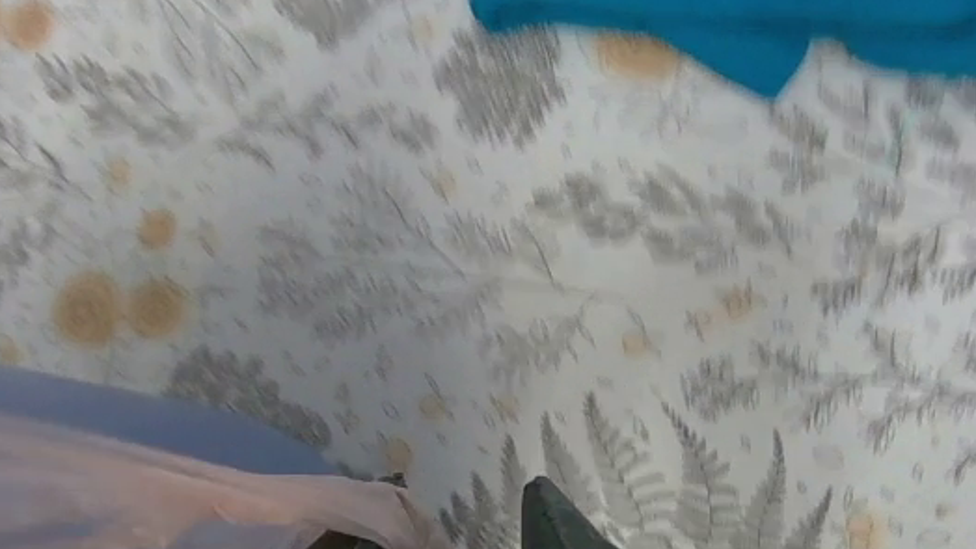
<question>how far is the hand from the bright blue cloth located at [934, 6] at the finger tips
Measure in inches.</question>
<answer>10.5</answer>
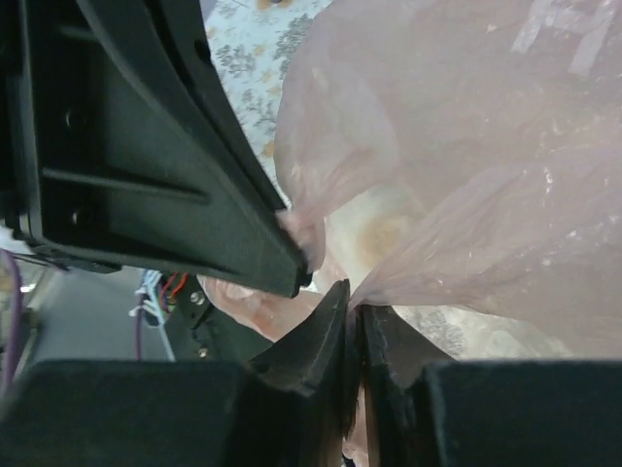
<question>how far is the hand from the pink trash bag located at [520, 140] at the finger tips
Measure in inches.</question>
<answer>6.8</answer>
